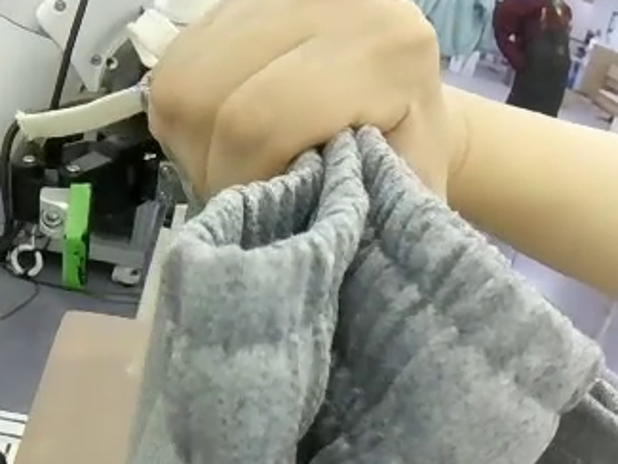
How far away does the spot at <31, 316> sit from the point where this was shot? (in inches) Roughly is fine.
Looks like 88 in.

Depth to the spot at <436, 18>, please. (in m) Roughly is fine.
3.75 m.

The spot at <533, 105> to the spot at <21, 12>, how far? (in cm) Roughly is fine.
It's about 384 cm.

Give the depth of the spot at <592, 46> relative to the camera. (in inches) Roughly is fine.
241 in or so.

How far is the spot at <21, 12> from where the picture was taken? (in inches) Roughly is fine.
It's 15 in away.

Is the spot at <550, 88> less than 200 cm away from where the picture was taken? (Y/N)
N.

